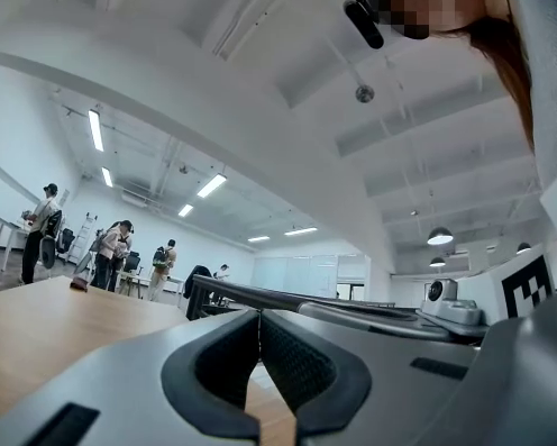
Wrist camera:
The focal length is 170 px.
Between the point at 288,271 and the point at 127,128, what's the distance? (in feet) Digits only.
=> 19.9
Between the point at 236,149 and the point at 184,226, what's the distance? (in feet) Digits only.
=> 17.0
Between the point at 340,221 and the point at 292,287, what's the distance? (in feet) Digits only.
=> 10.9
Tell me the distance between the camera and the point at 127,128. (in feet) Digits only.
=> 8.4
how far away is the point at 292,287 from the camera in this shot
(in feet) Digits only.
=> 18.2
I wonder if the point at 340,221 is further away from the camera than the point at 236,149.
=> yes
